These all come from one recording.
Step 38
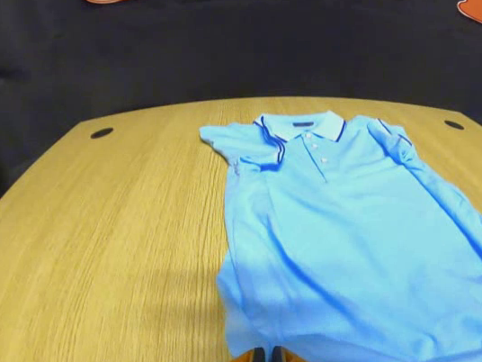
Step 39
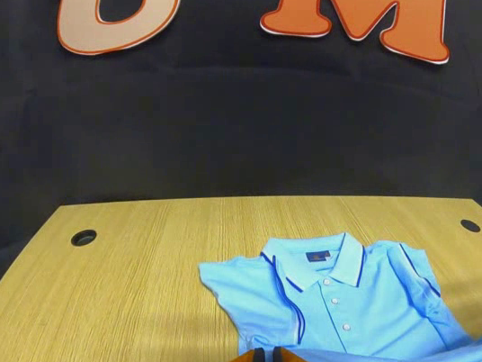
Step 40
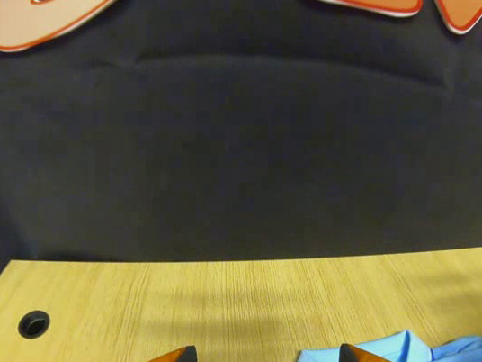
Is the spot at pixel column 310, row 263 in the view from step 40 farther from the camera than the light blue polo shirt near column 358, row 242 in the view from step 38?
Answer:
Yes
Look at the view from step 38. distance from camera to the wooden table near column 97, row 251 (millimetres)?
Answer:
291 mm
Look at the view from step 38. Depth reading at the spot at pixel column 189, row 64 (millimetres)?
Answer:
624 mm
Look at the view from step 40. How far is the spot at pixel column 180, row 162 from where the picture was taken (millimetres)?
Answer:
291 mm
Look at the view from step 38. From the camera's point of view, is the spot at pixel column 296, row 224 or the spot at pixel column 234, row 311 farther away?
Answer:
The spot at pixel column 296, row 224
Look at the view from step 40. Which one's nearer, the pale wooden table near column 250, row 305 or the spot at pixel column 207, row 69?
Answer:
The spot at pixel column 207, row 69
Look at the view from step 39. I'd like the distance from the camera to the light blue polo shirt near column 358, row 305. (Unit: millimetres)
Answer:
325 mm
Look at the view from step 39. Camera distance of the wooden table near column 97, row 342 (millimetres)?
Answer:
279 mm
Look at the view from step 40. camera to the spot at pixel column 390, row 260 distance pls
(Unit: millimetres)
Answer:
381 mm
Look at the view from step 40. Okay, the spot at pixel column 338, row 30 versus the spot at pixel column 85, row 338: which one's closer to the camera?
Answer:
The spot at pixel column 338, row 30
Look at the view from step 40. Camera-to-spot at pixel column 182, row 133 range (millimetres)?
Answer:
272 mm
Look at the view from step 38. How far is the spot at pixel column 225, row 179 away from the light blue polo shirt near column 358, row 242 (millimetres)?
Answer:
193 mm
